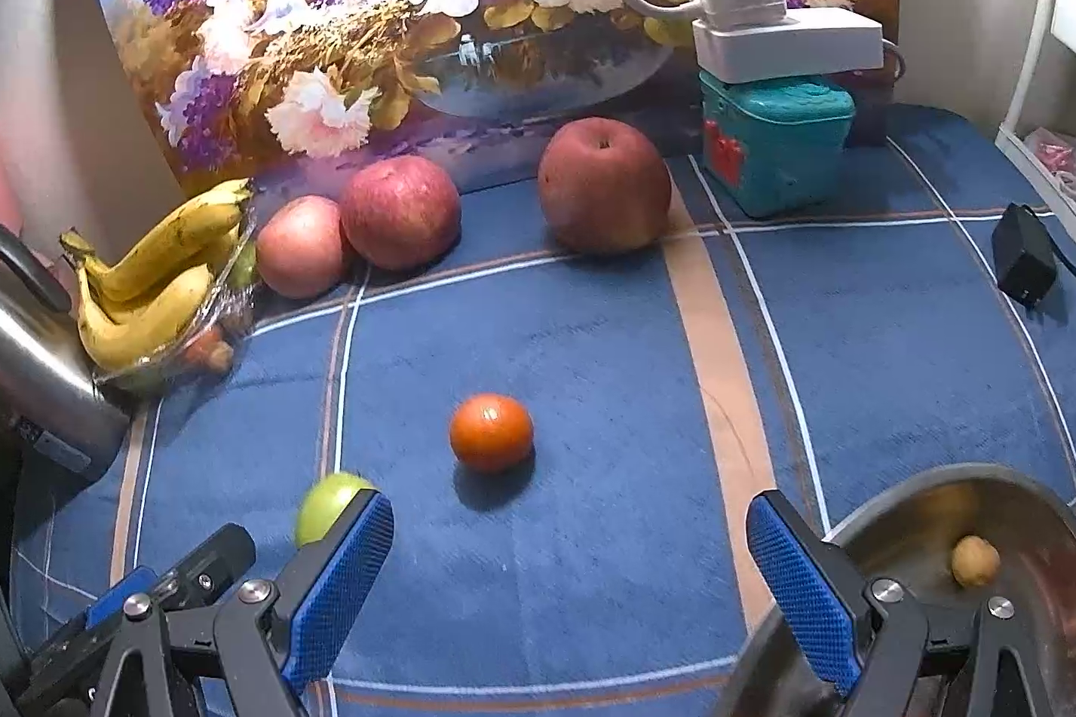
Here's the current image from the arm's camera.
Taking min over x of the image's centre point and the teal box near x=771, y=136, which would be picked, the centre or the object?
The centre.
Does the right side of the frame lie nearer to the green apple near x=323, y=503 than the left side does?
No.
